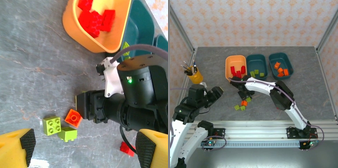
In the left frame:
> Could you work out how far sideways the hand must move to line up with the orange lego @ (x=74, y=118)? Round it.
3 centimeters to the left
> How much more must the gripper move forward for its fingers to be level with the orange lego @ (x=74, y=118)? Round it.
19 centimeters
